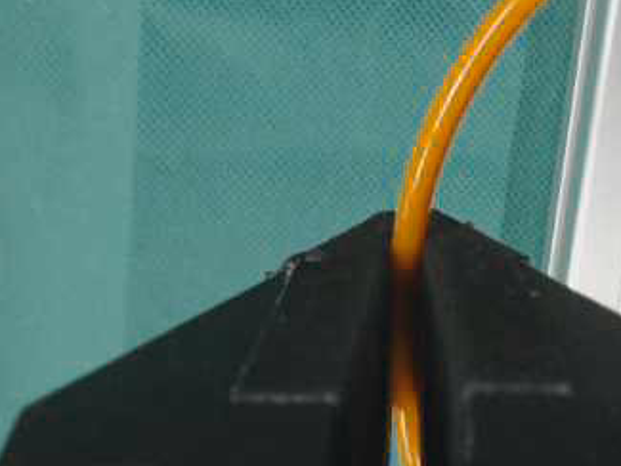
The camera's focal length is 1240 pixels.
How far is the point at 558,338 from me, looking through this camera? I'd say 0.100 metres.
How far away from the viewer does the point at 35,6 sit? Around 0.254 metres.
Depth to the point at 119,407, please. About 0.087 metres.
